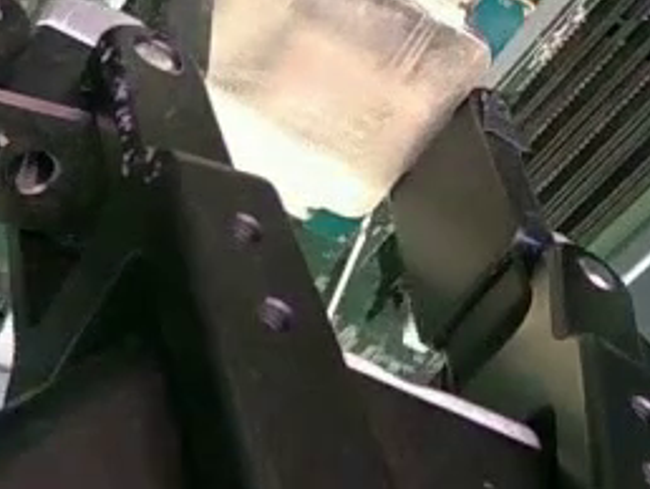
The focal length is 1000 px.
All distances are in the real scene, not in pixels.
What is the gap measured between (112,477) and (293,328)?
0.062 ft

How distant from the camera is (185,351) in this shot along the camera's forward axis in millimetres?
76

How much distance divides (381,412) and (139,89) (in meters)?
0.042

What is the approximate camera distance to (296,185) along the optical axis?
157mm

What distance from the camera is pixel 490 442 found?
92mm

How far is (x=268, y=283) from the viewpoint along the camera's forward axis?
8.3 centimetres

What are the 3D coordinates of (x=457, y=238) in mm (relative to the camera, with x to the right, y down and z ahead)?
(18, -1, 138)

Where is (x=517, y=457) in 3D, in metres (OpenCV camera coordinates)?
(0.017, 0.019, 0.093)

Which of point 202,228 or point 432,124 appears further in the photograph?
point 432,124

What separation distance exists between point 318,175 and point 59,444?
3.65 inches

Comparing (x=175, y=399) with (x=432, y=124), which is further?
(x=432, y=124)

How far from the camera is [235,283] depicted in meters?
0.080

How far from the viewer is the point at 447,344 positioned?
133 mm

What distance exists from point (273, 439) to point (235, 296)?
1.4 centimetres

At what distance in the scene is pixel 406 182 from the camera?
0.157 m

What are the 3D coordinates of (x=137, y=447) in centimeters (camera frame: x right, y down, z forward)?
(-1.3, 1.4, 7.2)

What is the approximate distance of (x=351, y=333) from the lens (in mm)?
253

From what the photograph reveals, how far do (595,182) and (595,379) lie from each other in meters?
0.129

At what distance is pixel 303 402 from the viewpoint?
0.241 feet
